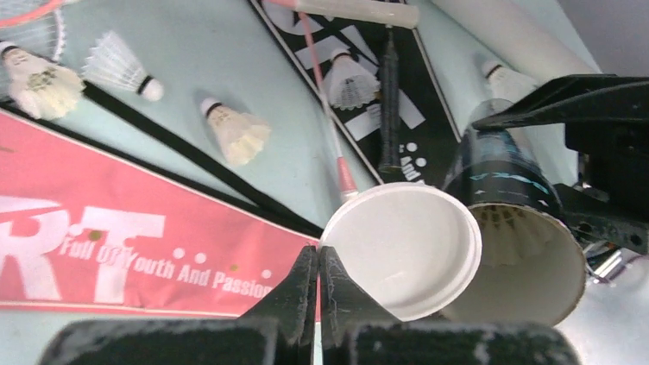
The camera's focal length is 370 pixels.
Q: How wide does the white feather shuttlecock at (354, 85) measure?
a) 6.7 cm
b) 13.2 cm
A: a)
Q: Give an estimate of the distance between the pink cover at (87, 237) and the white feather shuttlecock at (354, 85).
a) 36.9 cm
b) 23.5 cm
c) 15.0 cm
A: a)
